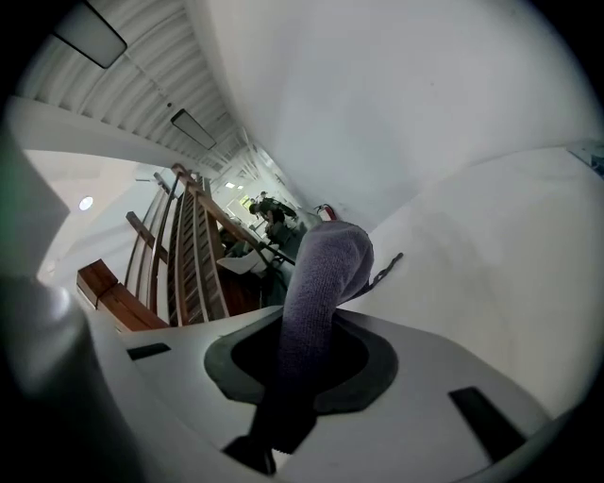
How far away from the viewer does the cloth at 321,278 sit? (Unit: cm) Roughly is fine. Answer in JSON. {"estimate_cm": 8}
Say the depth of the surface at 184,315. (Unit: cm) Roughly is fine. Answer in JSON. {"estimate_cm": 63}
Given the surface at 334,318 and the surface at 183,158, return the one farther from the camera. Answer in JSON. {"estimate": "surface at 183,158"}
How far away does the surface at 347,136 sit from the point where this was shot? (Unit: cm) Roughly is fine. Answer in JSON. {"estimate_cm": 56}
